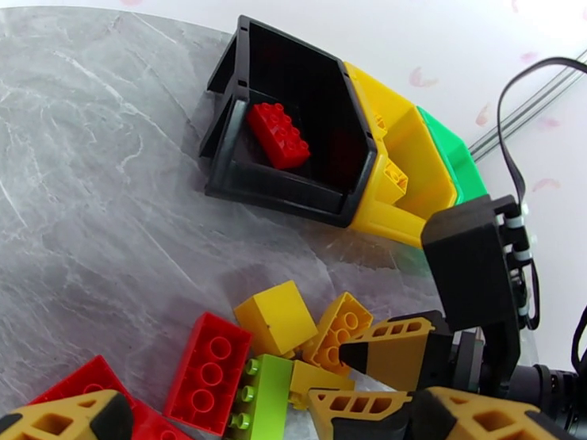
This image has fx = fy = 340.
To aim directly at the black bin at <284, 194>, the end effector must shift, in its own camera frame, up.
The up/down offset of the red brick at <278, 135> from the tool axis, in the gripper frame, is 44 millimeters up.
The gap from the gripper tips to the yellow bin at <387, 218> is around 223 millimeters.
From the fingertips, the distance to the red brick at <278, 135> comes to 240 millimeters.
